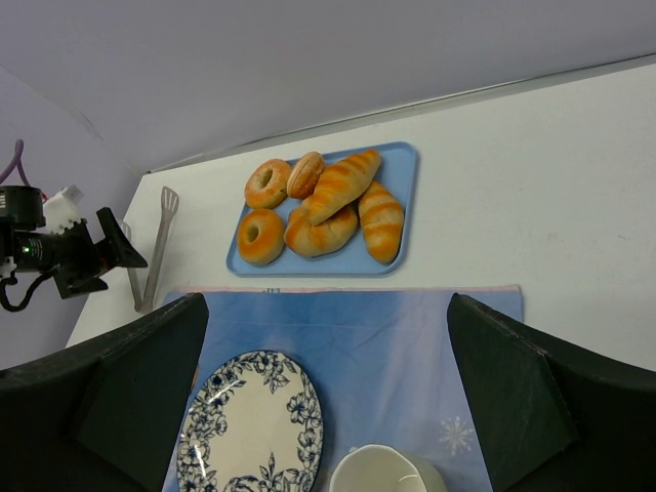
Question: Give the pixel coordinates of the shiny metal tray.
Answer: not in the image

